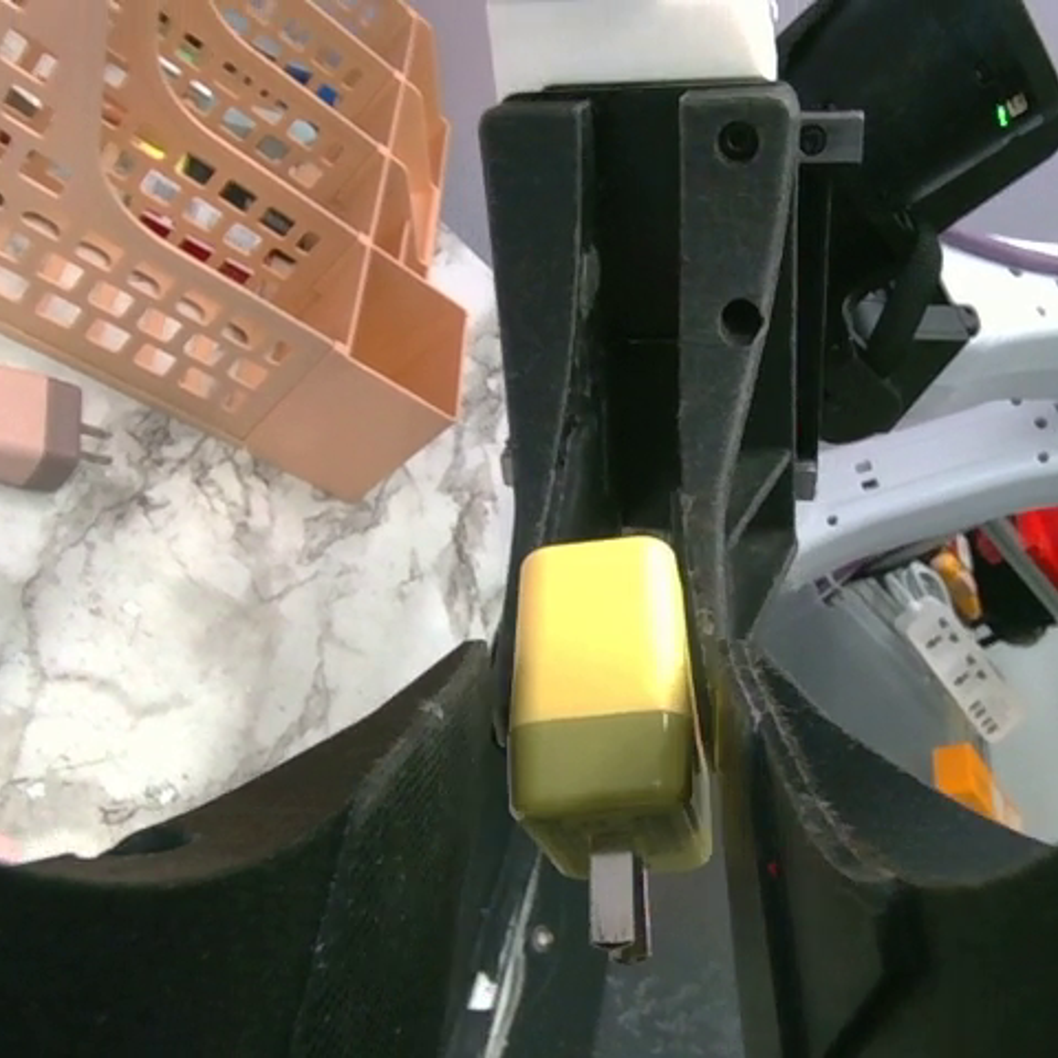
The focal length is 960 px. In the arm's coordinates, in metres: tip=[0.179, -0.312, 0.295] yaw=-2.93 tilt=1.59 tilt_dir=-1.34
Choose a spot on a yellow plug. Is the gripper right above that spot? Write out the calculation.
Yellow plug: pixel (609, 781)
Spot straight below the gripper: (601, 659)
Offset right in the picture ~ -0.002 m
Offset up in the picture ~ -0.022 m
Picture right, in the arm's axes = (cos(yaw), sin(yaw)) = (cos(-2.93), sin(-2.93)) = (-0.978, -0.210)
Picture up, in the arm's axes = (-sin(yaw), cos(yaw)) = (0.210, -0.978)
Move = offset right * picture right + offset up * picture up = -0.002 * (-0.978, -0.210) + (-0.022) * (0.210, -0.978) = (-0.003, 0.022) m
Goal = tip + move = (0.179, -0.312) + (-0.003, 0.022) = (0.176, -0.290) m
Distance to move = sqrt((-0.003)**2 + 0.022**2) = 0.022 m
Lined up (within 0.02 m)? 0.022 >= 0.02, so no
